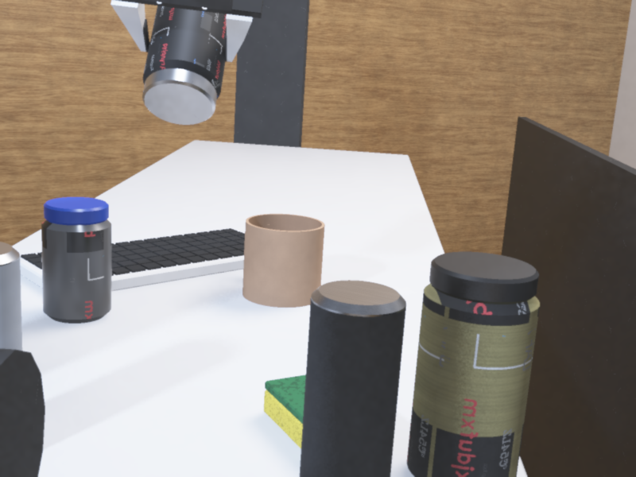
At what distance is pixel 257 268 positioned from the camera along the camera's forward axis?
828 millimetres

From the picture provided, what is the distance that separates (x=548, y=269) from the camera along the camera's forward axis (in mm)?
1575

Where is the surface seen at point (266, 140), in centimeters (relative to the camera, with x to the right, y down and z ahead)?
(-12.8, -24.6, 203.5)

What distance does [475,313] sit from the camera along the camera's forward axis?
1.522 ft

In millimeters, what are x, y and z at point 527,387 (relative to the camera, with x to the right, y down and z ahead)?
(127, 90, 493)

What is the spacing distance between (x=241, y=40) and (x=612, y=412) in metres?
0.800

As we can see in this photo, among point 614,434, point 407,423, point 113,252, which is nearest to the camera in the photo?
point 407,423

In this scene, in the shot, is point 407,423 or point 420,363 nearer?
point 420,363

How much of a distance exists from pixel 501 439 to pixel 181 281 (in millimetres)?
489

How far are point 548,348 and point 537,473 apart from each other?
240 mm

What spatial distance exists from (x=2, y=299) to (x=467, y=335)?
0.271m

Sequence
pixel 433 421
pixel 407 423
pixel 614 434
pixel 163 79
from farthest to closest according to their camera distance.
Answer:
pixel 614 434 → pixel 163 79 → pixel 407 423 → pixel 433 421

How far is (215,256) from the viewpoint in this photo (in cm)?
93.9

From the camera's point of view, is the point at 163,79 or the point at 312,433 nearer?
the point at 312,433

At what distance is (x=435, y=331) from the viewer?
48.2 cm

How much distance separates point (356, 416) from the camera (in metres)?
0.439

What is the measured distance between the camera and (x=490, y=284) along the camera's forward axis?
0.461m

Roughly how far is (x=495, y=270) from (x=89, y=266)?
1.320 ft

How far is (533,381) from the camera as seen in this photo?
1636mm

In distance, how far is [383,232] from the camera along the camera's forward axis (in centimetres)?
118.5

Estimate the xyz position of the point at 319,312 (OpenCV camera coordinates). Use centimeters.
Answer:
(0.1, 4.0, 43.6)

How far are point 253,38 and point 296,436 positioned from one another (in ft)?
5.136

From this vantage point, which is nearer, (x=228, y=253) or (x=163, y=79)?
(x=163, y=79)
